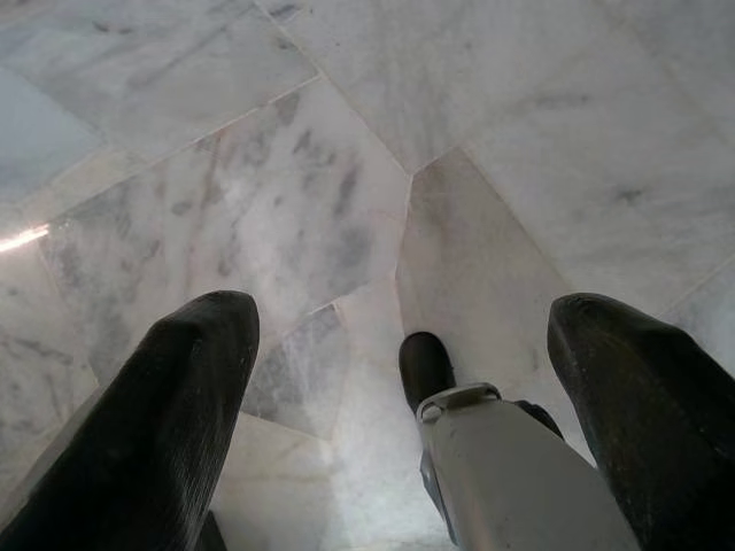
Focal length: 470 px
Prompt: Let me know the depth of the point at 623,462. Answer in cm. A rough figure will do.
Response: 8cm.

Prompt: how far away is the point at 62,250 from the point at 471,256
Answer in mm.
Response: 625mm.

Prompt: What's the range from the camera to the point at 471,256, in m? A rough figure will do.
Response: 0.68m.

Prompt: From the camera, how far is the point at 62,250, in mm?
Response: 714mm.

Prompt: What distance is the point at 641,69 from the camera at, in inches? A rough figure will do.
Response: 28in.

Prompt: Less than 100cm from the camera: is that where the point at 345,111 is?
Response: Yes.

